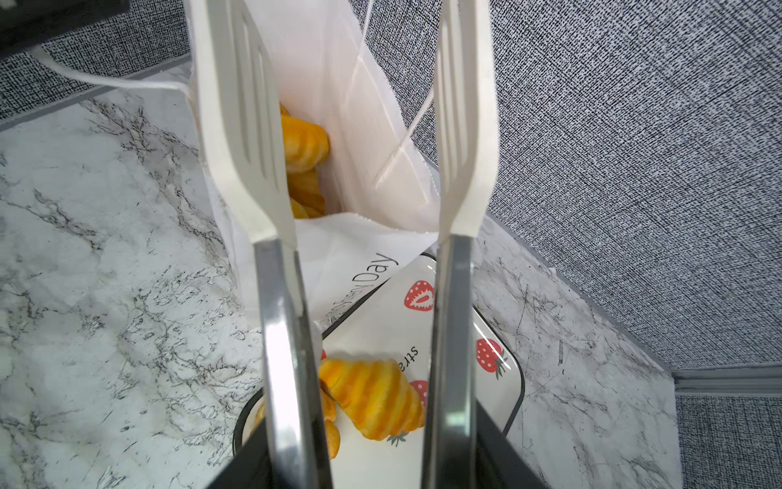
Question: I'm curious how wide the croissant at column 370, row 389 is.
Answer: 7.8 centimeters

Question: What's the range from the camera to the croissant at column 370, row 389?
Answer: 31.7 centimeters

